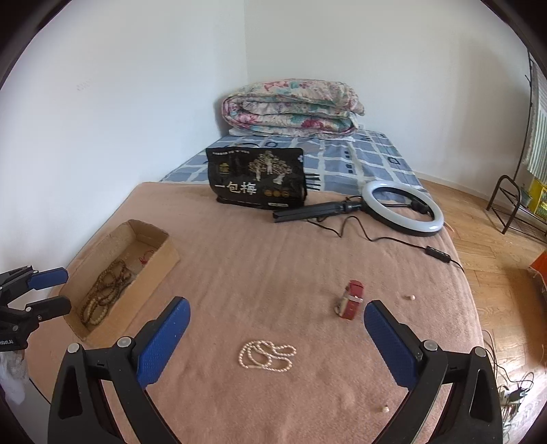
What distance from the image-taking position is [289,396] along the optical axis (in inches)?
8.21

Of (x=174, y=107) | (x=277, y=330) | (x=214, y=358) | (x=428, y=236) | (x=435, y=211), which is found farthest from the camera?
(x=174, y=107)

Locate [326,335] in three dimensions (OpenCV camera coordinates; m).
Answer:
(0.073, 0.141, 0.270)

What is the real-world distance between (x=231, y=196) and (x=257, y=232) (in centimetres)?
13.2

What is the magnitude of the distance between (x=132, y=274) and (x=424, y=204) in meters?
0.744

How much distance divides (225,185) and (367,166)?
0.557 m

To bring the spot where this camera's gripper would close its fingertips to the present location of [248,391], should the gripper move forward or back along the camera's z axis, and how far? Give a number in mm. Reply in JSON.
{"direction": "forward", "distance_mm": 85}

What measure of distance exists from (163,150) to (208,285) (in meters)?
0.660

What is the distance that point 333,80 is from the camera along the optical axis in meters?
1.114

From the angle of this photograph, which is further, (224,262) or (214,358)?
(224,262)

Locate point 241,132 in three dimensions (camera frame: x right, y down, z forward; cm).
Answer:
(-18.7, -58.1, 105.6)

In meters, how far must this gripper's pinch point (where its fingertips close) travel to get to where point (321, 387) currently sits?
0.187

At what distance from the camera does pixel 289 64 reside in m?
1.098

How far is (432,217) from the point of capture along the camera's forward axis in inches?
18.34

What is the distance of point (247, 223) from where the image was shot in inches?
18.42

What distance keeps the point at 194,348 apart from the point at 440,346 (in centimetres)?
38.3

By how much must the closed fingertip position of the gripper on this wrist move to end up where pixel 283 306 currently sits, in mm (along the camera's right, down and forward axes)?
(12, 71, 182)

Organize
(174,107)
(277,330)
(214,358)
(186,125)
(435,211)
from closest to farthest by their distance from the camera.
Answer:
1. (214,358)
2. (277,330)
3. (435,211)
4. (174,107)
5. (186,125)

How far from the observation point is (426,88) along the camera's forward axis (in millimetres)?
911

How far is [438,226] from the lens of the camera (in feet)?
1.340

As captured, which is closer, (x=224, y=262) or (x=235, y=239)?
(x=224, y=262)

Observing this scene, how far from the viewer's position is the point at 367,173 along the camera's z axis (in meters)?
0.690

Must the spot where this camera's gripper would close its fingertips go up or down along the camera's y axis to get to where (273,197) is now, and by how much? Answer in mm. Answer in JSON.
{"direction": "up", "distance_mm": 125}

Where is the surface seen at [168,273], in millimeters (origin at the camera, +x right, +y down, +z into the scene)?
(-203, 69, 362)

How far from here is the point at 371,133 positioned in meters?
1.196

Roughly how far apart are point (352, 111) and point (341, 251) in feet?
2.772

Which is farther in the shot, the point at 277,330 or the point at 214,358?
the point at 277,330
